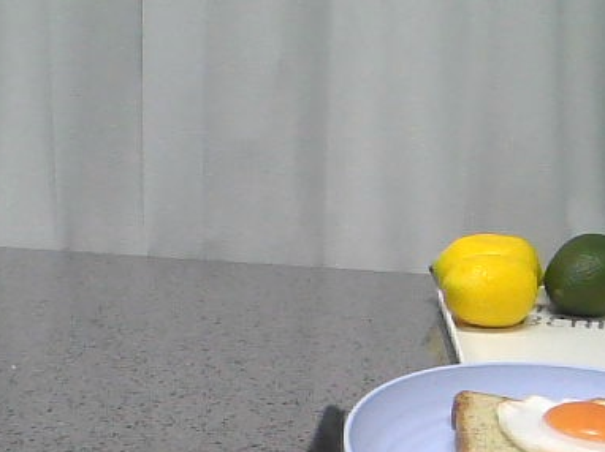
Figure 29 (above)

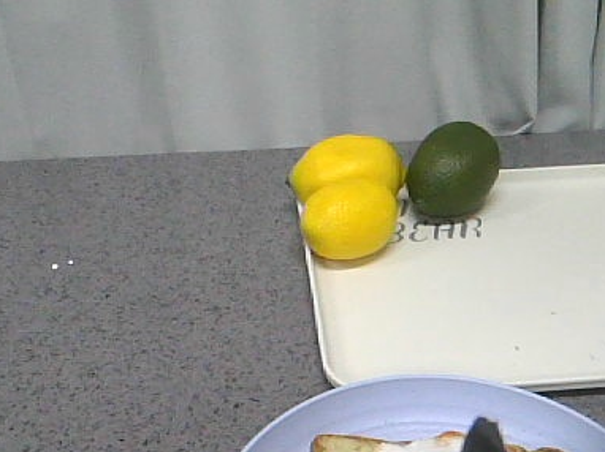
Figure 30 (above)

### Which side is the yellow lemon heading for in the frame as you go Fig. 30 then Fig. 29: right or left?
right

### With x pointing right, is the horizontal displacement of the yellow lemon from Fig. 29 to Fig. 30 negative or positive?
negative

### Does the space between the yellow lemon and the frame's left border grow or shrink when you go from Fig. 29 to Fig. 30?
shrink

